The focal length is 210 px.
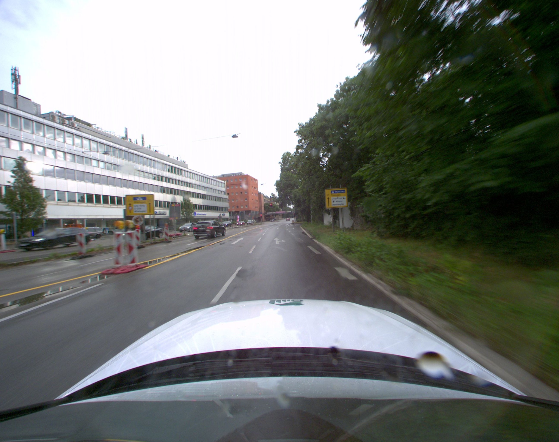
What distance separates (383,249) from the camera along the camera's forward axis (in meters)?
5.58

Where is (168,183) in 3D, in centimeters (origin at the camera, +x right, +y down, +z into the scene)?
(-2872, -893, 5229)

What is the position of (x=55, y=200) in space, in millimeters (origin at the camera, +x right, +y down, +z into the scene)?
(-33345, -2810, 30552)

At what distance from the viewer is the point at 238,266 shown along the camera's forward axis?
688 centimetres

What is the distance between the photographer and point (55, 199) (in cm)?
3063

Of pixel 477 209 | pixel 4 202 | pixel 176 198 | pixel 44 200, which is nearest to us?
pixel 477 209

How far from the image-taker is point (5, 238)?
14.7 m

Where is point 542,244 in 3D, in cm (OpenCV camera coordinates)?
(565, 52, 456)

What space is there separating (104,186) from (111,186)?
1.20 meters

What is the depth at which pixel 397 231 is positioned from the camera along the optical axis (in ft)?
36.3

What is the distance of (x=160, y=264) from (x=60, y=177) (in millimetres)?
46301

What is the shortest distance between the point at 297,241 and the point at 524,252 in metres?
11.5

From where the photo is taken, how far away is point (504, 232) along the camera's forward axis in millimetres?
5352

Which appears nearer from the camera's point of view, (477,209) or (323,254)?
(477,209)

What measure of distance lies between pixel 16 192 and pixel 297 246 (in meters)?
35.7

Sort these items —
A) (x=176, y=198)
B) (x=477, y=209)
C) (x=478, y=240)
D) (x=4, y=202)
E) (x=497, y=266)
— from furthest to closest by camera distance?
(x=176, y=198)
(x=4, y=202)
(x=477, y=209)
(x=478, y=240)
(x=497, y=266)

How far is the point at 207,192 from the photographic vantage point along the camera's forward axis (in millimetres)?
68767

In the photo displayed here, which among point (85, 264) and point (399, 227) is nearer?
point (85, 264)

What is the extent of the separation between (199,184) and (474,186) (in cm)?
7590

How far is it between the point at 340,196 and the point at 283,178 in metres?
61.4

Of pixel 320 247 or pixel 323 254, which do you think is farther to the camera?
pixel 320 247

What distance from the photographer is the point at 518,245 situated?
16.7ft

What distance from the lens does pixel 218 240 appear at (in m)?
15.9
